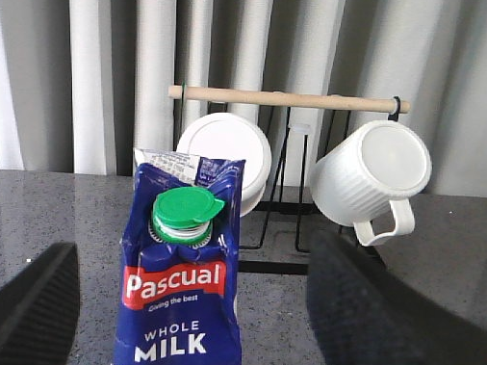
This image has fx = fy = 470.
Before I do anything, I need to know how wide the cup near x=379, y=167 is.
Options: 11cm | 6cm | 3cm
11cm
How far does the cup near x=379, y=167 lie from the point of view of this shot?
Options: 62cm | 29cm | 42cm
42cm
